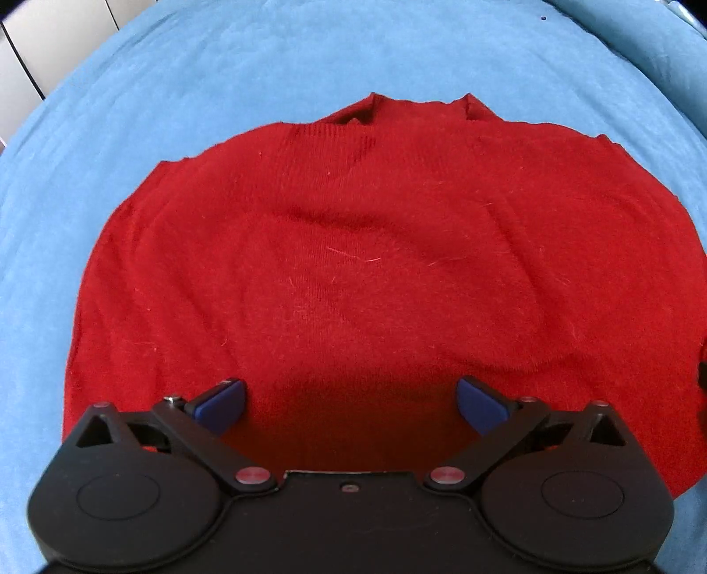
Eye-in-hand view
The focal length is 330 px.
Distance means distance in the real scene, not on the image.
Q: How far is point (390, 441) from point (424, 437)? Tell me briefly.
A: Just about 0.5 inches.
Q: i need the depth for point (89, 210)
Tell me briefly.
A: The camera is 7.6 inches from point (89, 210).
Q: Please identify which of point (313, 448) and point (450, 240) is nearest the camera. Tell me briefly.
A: Point (313, 448) is in front.
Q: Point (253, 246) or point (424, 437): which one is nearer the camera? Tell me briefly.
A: Point (424, 437).
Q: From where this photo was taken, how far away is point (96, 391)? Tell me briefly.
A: Somewhere near 5.2 inches.
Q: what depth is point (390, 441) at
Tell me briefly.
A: Approximately 4.8 inches.
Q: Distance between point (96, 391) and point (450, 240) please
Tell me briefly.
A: roughly 7.8 inches
